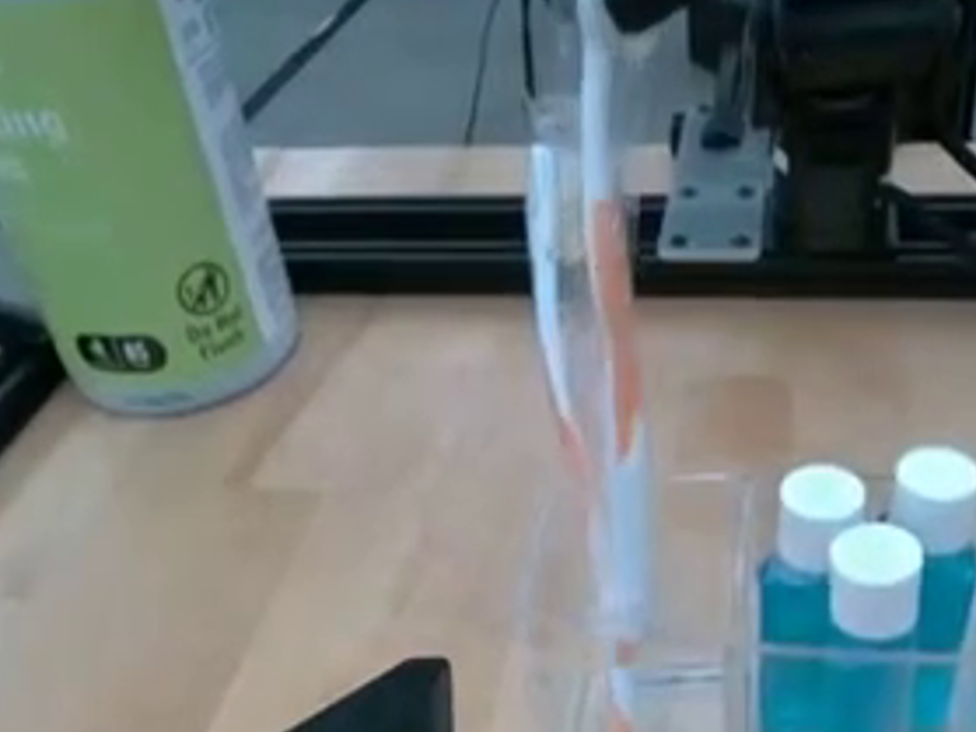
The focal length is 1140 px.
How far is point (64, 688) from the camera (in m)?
0.39
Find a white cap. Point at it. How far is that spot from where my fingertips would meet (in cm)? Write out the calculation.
Where the fingertips would meet: at (730, 697), depth ≈ 11.0 cm
White cap: at (876, 555), depth ≈ 27.4 cm
Forward = object depth - fingertip depth = 27.4 - 11.0 = 16.4 cm
Right of the fingertips ≈ 5.1 cm
Down from the fingertips ≈ -0.6 cm
Straight-line distance = sqrt(forward^2 + right^2 + down^2) = sqrt(16.4^2 + 5.1^2 + (-0.6)^2) = 17.2 cm
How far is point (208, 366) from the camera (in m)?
0.49
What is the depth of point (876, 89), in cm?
49.7
